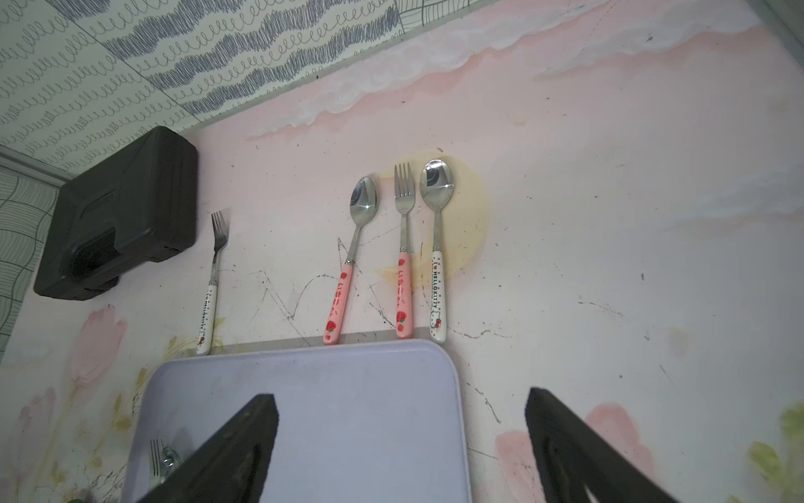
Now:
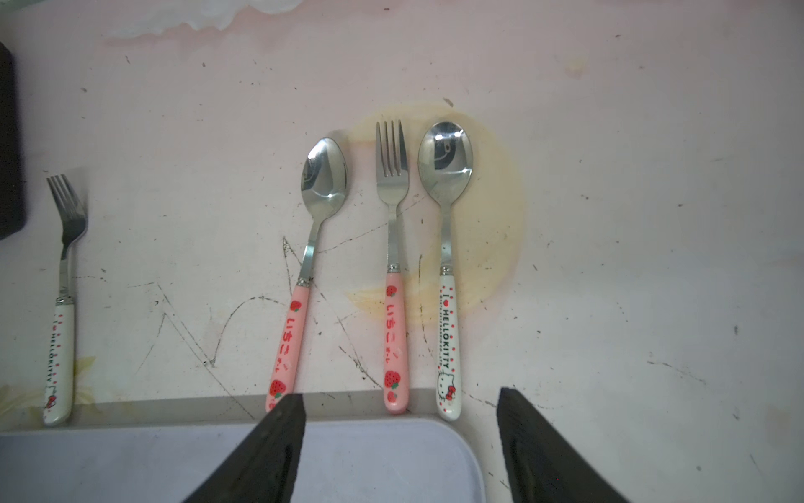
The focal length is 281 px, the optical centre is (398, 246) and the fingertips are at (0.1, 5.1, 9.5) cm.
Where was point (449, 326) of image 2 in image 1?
[437, 281]
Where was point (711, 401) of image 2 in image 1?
[627, 327]
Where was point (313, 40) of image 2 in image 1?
[360, 124]
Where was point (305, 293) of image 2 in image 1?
[349, 269]
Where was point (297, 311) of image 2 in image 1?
[344, 279]
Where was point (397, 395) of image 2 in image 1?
[404, 326]
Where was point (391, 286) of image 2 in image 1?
[401, 260]
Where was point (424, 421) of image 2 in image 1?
[419, 341]
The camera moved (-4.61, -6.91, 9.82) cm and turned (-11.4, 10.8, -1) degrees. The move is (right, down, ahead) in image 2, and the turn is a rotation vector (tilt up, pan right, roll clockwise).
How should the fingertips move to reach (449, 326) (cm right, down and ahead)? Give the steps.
Match in image 1: (437, 281)
Lens distortion: small
Corrected for the turn = (437, 281) rotated by (11.4, -10.8, 1) degrees = (383, 225)
Parallax in y = 225 - 326 = -101 px
Pixels from centre = 225 - 246 = -21 px
Depth = (focal length * move down - pixels from centre * move ahead) / parallax = (281 * (-6.91) - (-21) * 9.82) / (-101) = (-1941.71 - (-206.22)) / (-101) = -1735.49 / (-101) = 17.2 cm
Right of the camera ≈ 3.1 cm
Down from the camera ≈ 4.5 cm
Offset = (right, down, depth) - fingertips = (3.1, 4.5, 17.2) - (0.1, 5.1, 9.5) = (3.0, -0.6, 7.7) cm
Between the fingers? no
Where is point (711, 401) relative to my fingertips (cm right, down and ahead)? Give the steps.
Match in image 1: (627, 327)
Lens distortion: small
Corrected for the turn = (627, 327) rotated by (11.4, -10.8, 1) degrees = (543, 266)
Parallax in x = 543 - 711 = -168 px
Pixels from centre = 543 - 398 = 145 px
Depth = (focal length * move right - pixels from centre * move ahead) / parallax = (281 * (-4.61) - 145 * 9.82) / (-168) = (-1295.41 - 1423.9) / (-168) = -2719.31 / (-168) = 16.2 cm
Right of the camera ≈ 18.1 cm
Down from the camera ≈ 8.4 cm
Offset = (right, down, depth) - fingertips = (18.1, 8.4, 16.2) - (0.1, 5.1, 9.5) = (18.0, 3.3, 6.7) cm
Between the fingers? no
